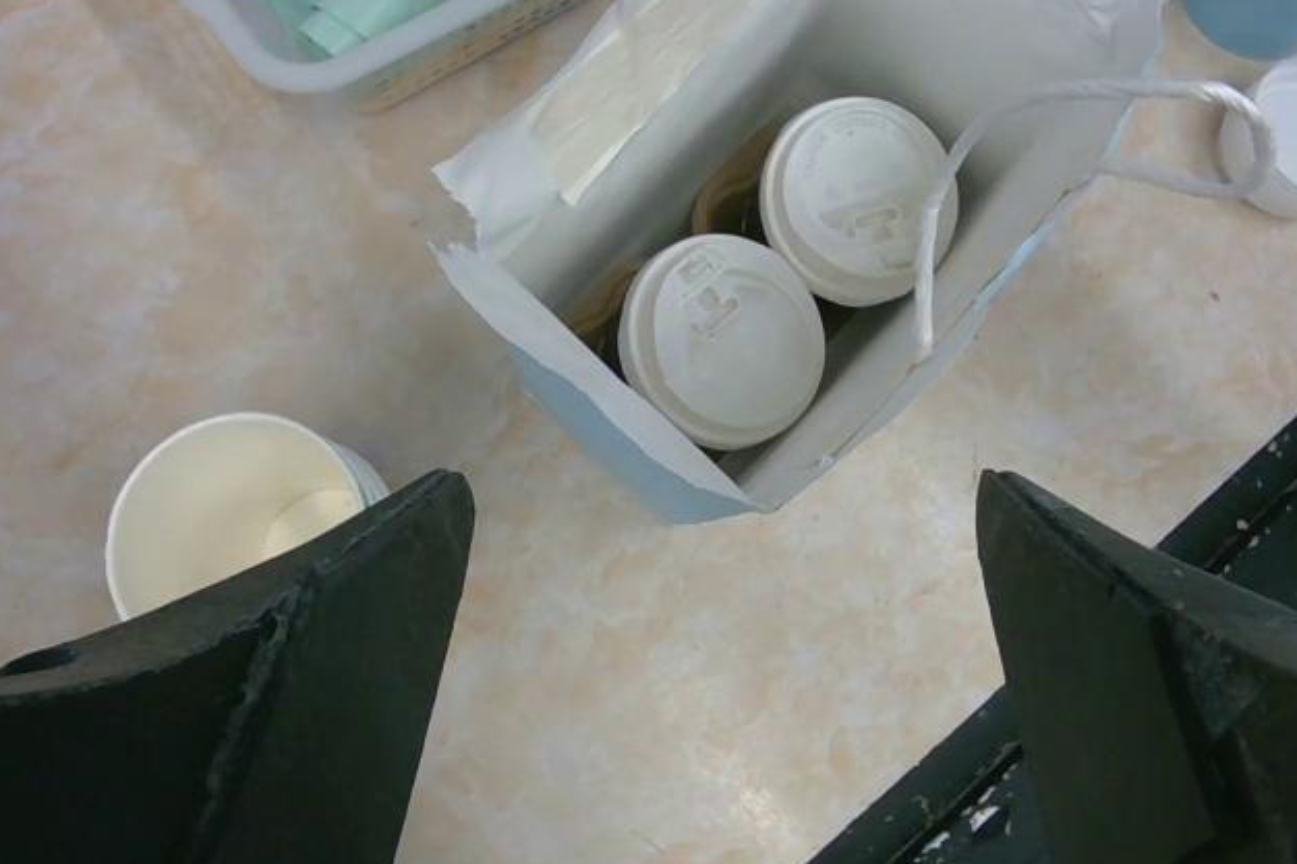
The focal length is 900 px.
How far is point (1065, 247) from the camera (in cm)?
54.4
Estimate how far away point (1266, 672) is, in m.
0.071
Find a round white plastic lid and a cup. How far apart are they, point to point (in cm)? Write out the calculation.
Round white plastic lid: at (856, 160), depth ≈ 38.1 cm
Cup: at (245, 485), depth ≈ 36.3 cm
Difference in the image plane ≈ 28.6 cm
Depth difference = 38.1 − 36.3 = 1.8 cm
Straight-line distance = √(difference in the image plane² + depth difference²) = √(28.6² + 1.8²) = 28.7 cm
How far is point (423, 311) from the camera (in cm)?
49.1
